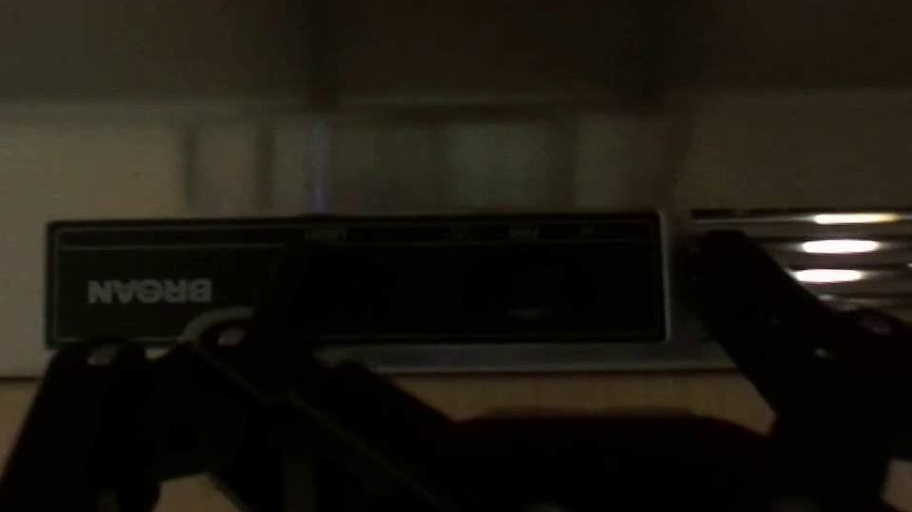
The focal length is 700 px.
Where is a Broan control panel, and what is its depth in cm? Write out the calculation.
Location: (401, 278)
Endpoints: (46, 283), (668, 277)
Size in pixels = sqrt((668 - 46)^2 + (283 - 277)^2) = 622 px
Actual size ≈ 14.4 cm
Depth = focal length * actual size / size in pixels = 700 * 14.4 / 622 = 16.2 cm
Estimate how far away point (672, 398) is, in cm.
16.2
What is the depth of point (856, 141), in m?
0.162
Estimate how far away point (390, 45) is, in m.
0.161
